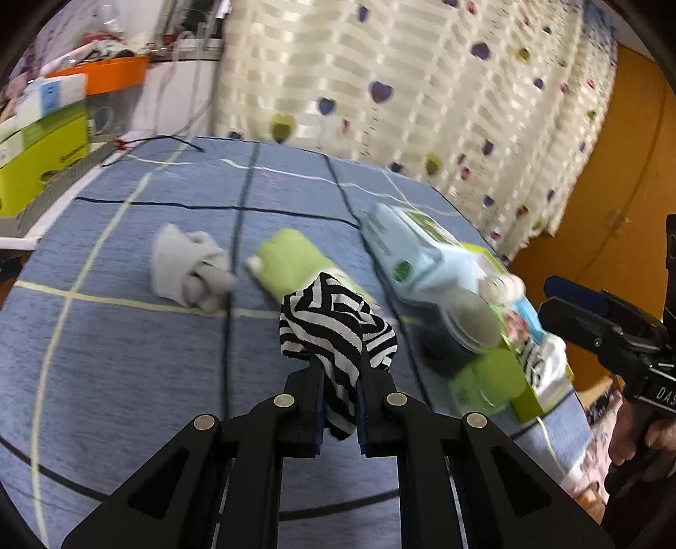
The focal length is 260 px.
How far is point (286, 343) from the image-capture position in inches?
4.79

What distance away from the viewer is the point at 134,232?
0.22 metres

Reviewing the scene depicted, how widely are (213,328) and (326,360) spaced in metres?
0.12

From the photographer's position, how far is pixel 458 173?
76.1cm

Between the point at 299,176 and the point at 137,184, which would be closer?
the point at 137,184

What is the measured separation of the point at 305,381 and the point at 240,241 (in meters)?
0.21

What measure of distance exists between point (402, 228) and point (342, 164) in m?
0.34

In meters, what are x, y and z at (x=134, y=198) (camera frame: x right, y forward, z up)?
(-0.268, 0.254, 0.112)

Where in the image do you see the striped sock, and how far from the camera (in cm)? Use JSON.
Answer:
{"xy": [335, 327], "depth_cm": 11.0}

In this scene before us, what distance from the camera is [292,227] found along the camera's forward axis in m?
0.31

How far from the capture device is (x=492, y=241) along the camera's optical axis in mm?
983

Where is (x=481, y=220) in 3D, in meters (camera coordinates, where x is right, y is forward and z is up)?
(0.619, 0.960, 0.267)

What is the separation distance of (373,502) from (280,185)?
0.42 meters

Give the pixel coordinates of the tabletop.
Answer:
(105,350)

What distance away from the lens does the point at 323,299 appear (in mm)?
133

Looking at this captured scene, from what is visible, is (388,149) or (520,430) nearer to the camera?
(520,430)

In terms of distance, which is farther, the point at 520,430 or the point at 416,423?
the point at 520,430

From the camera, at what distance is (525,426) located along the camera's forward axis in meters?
0.20

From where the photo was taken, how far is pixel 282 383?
0.577 ft
